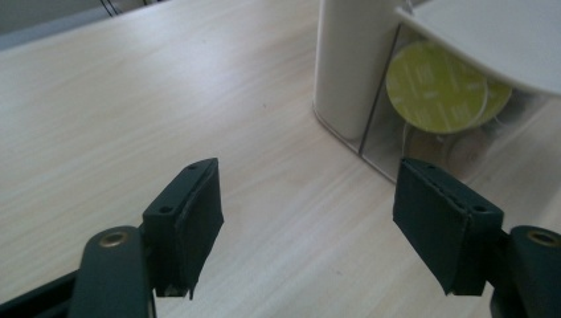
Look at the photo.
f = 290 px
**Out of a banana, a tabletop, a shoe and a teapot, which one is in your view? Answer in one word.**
Tabletop

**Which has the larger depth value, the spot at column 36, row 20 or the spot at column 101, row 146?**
the spot at column 36, row 20

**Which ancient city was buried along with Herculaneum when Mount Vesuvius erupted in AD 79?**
Pompeii was buried by the eruption of Mount Vesuvius in AD 79.

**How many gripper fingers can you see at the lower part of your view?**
Two fingers

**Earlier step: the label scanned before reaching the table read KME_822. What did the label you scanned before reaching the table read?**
The label read KME_822.

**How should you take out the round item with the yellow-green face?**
Grip it gently by its edges and ease it out without knocking the white housing around it.

